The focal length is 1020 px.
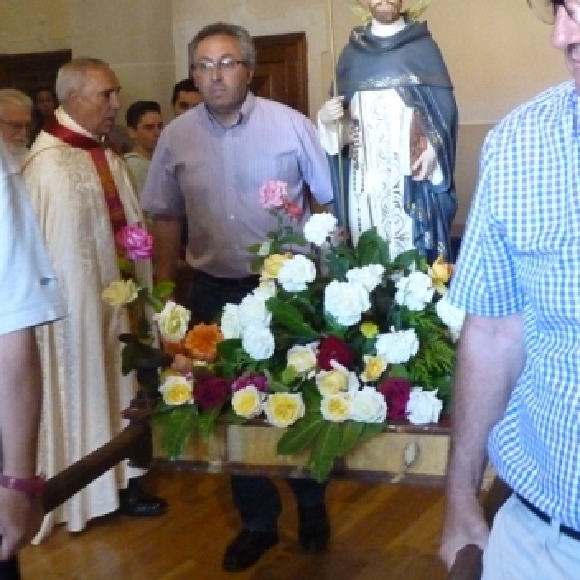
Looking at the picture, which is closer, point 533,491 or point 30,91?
point 533,491

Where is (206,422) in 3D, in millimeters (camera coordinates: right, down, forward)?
(-177, 281, 2200)

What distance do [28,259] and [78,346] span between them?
83.4 inches

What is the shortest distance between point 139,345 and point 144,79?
4918mm

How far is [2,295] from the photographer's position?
1625 mm

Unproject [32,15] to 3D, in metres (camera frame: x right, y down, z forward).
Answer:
(-2.02, -2.15, 7.90)

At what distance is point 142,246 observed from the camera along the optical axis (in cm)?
253

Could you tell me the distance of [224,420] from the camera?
223cm

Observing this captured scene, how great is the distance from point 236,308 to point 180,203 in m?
1.17

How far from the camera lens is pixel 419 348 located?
232cm

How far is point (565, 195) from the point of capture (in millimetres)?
1306

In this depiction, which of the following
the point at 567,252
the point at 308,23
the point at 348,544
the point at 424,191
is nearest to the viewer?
the point at 567,252

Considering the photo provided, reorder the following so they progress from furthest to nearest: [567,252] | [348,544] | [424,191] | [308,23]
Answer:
[308,23]
[348,544]
[424,191]
[567,252]

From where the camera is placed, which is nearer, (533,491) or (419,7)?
(533,491)

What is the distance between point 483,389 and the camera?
4.94 feet

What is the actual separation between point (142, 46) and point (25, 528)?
5750 millimetres

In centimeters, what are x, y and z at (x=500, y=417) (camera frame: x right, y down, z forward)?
(31, 19, 151)

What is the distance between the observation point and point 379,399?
6.92 ft

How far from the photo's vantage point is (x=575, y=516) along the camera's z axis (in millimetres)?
1304

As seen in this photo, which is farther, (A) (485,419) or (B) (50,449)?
(B) (50,449)

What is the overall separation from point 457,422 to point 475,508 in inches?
5.0

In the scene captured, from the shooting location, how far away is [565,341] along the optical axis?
133 centimetres

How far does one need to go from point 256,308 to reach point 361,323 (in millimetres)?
249
